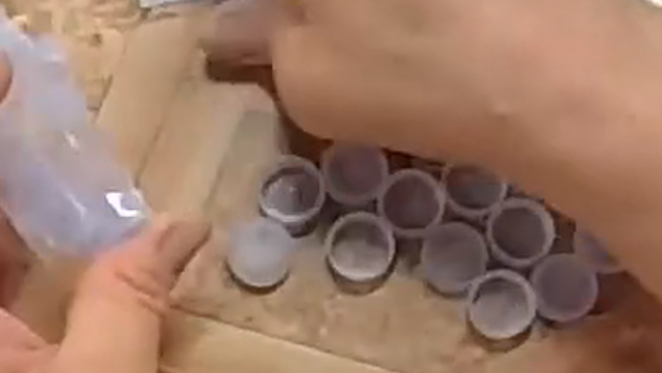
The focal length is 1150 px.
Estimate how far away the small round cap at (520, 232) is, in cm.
35.1
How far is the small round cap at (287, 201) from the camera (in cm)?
35.2
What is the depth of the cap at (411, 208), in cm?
35.1
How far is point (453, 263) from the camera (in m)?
0.349
